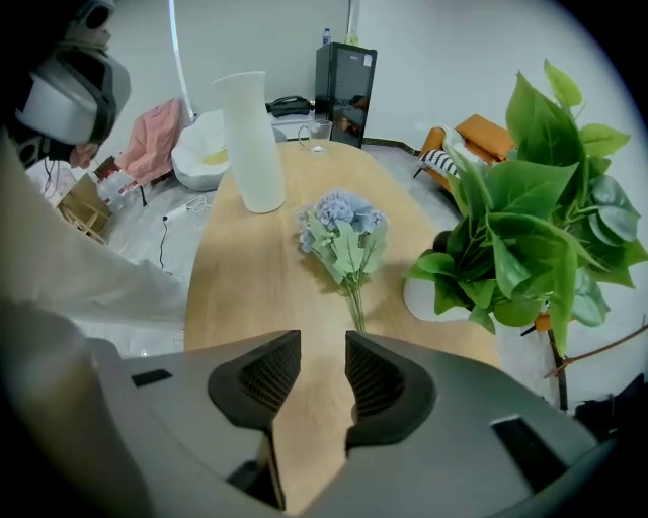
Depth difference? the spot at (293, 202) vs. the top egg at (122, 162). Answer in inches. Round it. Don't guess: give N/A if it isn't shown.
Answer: N/A
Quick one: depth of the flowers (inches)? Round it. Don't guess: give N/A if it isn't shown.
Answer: 7 inches
